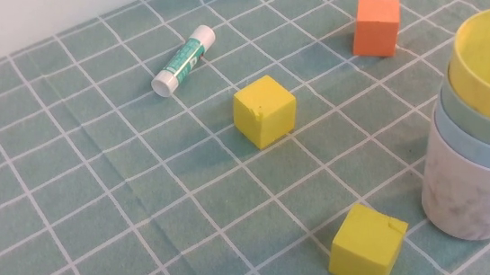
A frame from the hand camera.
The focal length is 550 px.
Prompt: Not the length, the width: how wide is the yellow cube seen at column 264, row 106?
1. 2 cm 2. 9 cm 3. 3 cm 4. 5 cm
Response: 4

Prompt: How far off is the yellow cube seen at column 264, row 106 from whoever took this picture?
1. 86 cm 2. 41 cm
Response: 2

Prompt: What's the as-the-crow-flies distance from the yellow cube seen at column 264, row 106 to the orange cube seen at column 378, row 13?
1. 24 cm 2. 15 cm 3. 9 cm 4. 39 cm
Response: 2

